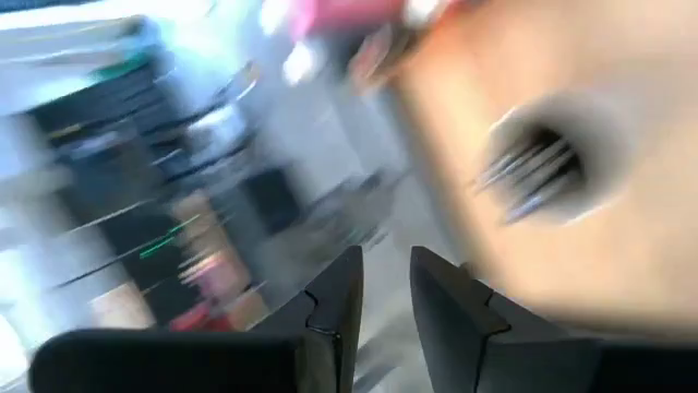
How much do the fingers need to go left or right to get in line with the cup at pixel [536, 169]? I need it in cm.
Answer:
right 13.0 cm
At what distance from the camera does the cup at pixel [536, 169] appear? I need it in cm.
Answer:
26.9 cm
